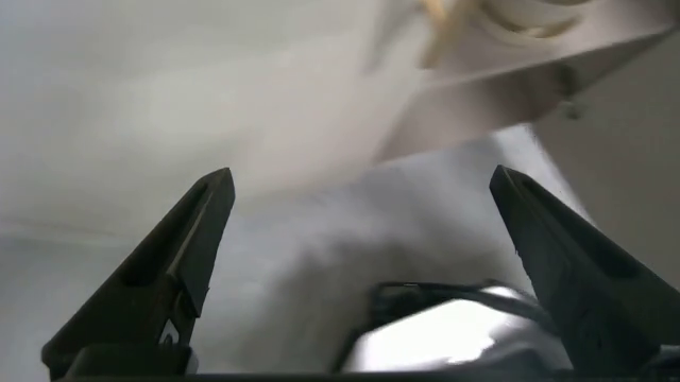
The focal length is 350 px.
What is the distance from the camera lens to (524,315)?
0.50 m

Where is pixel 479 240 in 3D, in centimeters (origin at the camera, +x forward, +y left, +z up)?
(77.4, -31.5, -10.1)

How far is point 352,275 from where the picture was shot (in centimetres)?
72.5

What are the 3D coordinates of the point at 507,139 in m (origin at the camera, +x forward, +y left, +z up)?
(0.818, -0.399, 0.132)

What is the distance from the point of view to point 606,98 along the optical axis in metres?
0.54

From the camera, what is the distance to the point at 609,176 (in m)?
0.59

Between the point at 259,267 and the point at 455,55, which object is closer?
the point at 455,55

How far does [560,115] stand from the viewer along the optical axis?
24.93 inches

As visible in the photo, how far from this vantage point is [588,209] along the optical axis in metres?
0.68

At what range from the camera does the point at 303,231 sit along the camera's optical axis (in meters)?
0.72

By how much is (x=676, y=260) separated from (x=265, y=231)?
28.19 inches

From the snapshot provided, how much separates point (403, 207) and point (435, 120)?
0.21 metres

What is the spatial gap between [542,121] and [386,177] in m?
0.33

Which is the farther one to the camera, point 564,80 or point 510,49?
point 564,80

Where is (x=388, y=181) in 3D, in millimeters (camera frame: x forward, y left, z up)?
(763, -109, 29)

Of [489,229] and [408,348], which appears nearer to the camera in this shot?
[408,348]

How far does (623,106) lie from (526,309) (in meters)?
0.34

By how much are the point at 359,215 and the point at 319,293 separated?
181mm

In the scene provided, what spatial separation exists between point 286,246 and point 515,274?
511 mm

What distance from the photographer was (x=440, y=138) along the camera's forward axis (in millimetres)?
639

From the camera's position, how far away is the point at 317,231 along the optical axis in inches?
28.60
